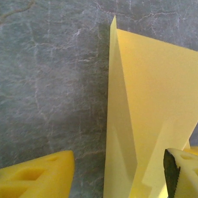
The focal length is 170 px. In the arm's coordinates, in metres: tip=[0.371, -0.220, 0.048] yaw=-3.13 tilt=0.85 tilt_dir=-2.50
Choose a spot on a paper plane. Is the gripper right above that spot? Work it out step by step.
Paper plane: at (161, 99)
Spot straight below the gripper: (85, 145)
Gap right in the image ≈ 0.078 m
Gap up in the image ≈ 0.031 m
Image right, in the arm's axes = (cos(yaw), sin(yaw)) = (cos(-3.13), sin(-3.13)) = (-1.000, -0.012)
Image up, in the arm's axes = (-sin(yaw), cos(yaw)) = (0.012, -1.000)
Move = gap right * image right + gap up * image up = 0.078 * (-1.000, -0.012) + 0.031 * (0.012, -1.000) = (-0.078, -0.032) m
Goal = tip + move = (0.371, -0.220) + (-0.078, -0.032) = (0.293, -0.252) m
Length of the move = sqrt((-0.078)^2 + (-0.032)^2) = 0.084 m
Lined up (within 0.02 m)? 0.084 >= 0.02, so no
